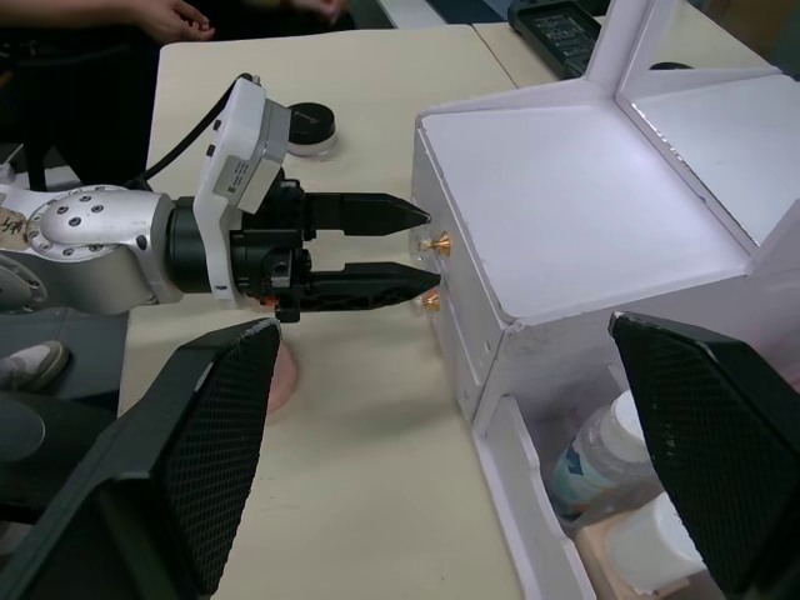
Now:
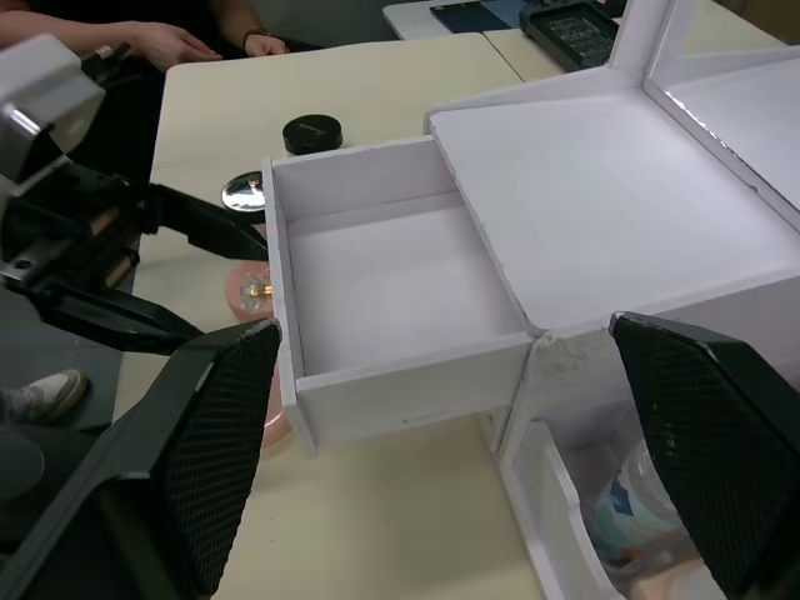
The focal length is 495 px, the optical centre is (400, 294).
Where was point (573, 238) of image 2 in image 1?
[544, 237]
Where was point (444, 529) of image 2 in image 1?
[422, 489]
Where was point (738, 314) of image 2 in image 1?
[678, 309]
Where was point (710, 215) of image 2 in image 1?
[663, 221]
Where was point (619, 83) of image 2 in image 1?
[594, 94]
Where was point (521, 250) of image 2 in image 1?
[499, 247]
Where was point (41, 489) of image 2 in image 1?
[42, 453]
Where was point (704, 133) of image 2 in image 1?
[665, 146]
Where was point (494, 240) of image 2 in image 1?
[475, 237]
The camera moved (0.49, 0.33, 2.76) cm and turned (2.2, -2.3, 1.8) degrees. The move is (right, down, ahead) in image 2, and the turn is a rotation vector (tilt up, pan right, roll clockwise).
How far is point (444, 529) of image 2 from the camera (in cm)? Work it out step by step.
Same point in image 1: (422, 489)
Lens distortion: small
Without the rotation = (422, 489) rotated by (-2.2, 2.3, -1.8) degrees = (449, 511)
Parallax in y = 511 - 529 = -18 px
Pixels from centre = 511 - 294 = 217 px
Depth = (focal length · move down - pixels from centre · move ahead) / parallax = (495 · 0.33 - 217 · 2.76) / (-18) = (163.35 - 598.92) / (-18) = -435.57 / (-18) = 24.2 cm
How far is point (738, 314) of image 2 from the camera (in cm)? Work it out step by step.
Same point in image 1: (678, 309)
Lens distortion: small
Without the rotation = (678, 309) rotated by (-2.2, 2.3, -1.8) degrees = (706, 319)
Parallax in x = 706 - 738 = -32 px
Pixels from centre = 706 - 400 = 306 px
Depth = (focal length · move right - pixels from centre · move ahead) / parallax = (495 · 0.49 - 306 · 2.76) / (-32) = (242.55 - 844.56) / (-32) = -602.01 / (-32) = 18.8 cm
